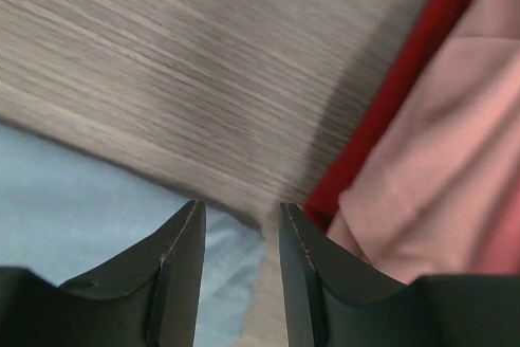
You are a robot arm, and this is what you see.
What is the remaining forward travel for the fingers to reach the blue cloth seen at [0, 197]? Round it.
2 centimetres
